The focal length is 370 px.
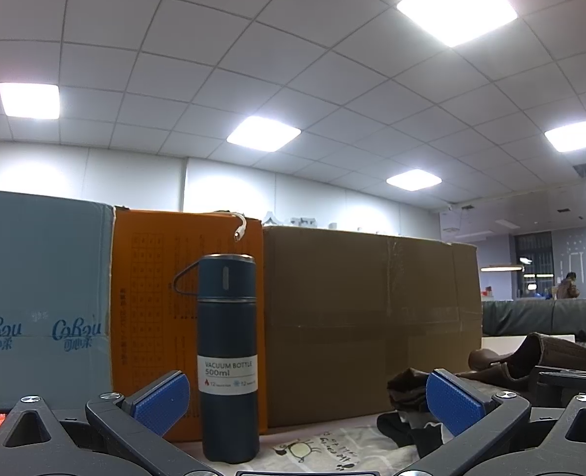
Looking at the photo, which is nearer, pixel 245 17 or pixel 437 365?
pixel 437 365

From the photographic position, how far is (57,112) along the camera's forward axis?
8.950 feet

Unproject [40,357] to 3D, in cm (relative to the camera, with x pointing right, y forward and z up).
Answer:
(-23.7, 26.6, -10.1)

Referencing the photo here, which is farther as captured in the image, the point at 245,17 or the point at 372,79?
the point at 372,79

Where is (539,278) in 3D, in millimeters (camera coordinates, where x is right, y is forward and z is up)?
(4257, 5265, -579)

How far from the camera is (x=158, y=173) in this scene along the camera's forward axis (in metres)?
3.89

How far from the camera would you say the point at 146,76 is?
2511 mm

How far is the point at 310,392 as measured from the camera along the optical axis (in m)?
0.47

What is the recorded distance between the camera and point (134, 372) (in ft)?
1.23

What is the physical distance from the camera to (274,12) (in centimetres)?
195.8

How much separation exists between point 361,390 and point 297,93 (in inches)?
110.83

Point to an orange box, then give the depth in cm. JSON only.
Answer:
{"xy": [152, 309], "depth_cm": 39.9}

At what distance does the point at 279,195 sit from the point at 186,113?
5.859 ft

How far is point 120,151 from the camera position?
12.140ft

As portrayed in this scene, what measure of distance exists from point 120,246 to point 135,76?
8.761ft

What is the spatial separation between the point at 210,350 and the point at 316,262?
21.1 centimetres

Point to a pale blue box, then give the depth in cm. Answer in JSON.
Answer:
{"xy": [8, 299], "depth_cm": 25.5}

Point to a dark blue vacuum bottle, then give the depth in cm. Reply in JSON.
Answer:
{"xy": [227, 359], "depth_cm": 34.6}

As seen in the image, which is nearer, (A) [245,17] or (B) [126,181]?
(A) [245,17]

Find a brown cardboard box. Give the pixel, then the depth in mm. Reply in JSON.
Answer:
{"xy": [372, 323], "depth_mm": 518}

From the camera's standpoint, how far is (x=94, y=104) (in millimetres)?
2755

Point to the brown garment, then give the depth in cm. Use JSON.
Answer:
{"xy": [548, 354], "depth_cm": 25.3}
